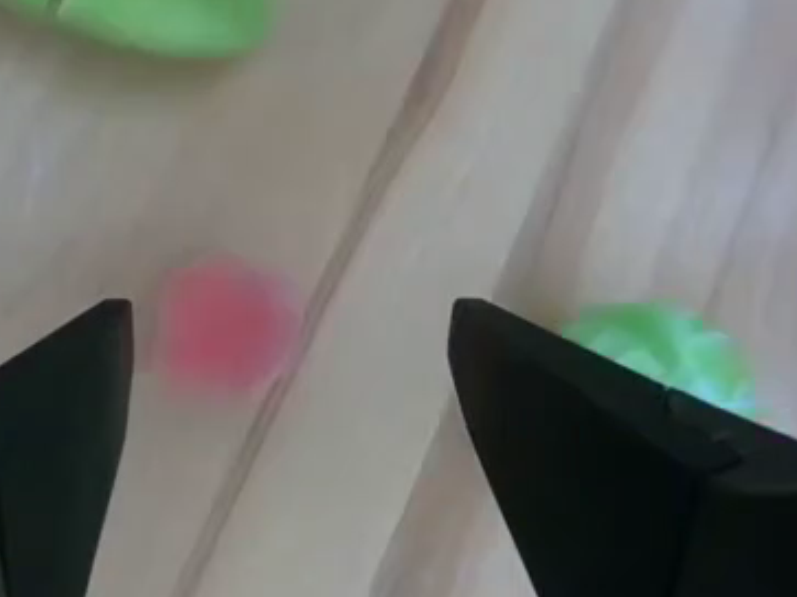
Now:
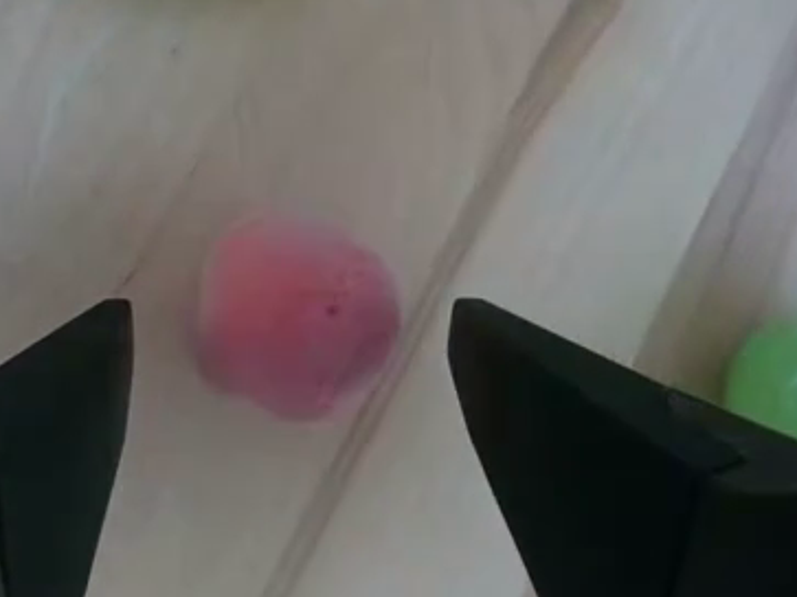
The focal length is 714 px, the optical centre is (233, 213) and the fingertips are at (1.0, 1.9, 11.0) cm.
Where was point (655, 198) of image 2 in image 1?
[478, 230]
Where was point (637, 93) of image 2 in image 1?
[458, 163]
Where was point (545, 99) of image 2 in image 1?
[390, 169]
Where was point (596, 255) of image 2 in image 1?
[439, 272]
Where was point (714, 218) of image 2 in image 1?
[523, 244]
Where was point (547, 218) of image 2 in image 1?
[401, 247]
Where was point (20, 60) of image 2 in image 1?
[9, 147]
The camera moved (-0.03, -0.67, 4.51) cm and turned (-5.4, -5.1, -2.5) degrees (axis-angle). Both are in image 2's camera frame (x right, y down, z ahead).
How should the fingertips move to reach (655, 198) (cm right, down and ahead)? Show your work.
In image 1: (478, 230)
Lens distortion: small
Corrected for the turn = (478, 230) rotated by (5.4, 5.1, 2.5) degrees = (552, 175)
Parallax in x = 552 − 655 = -103 px
Pixels from centre = 552 − 233 = 319 px
Depth = (focal length × move right − pixels from centre × move ahead) ÷ parallax = (714 × (-0.03) − 319 × 4.51) ÷ (-103) = (-21.42 − 1438.69) ÷ (-103) = -1460.11 ÷ (-103) = 14.2 cm
Right of the camera = (x − centre x) × depth ÷ focal length = (655 − 233) × 14.2 ÷ 714 = 8.4 cm
Down from the camera = (y − centre y) × depth ÷ focal length = (198 − 213) × 14.2 ÷ 714 = -0.3 cm
Offset = (right, down, depth) − fingertips = (8.4, -0.3, 14.2) − (1.0, 1.9, 11.0) = (7.4, -2.2, 3.2) cm
Between the fingers? no
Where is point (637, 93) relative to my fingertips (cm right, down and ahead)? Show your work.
In image 1: (458, 163)
Lens distortion: small
Corrected for the turn = (458, 163) rotated by (5.4, 5.1, 2.5) degrees = (537, 104)
Parallax in x = 537 − 637 = -100 px
Pixels from centre = 537 − 233 = 304 px
Depth = (focal length × move right − pixels from centre × move ahead) ÷ parallax = (714 × (-0.03) − 304 × 4.51) ÷ (-100) = (-21.42 − 1371.04) ÷ (-100) = -1392.46 ÷ (-100) = 13.9 cm
Right of the camera = (x − centre x) × depth ÷ focal length = (637 − 233) × 13.9 ÷ 714 = 7.9 cm
Down from the camera = (y − centre y) × depth ÷ focal length = (93 − 213) × 13.9 ÷ 714 = -2.3 cm
Offset = (right, down, depth) − fingertips = (7.9, -2.3, 13.9) − (1.0, 1.9, 11.0) = (6.9, -4.2, 2.9) cm
Between the fingers? no
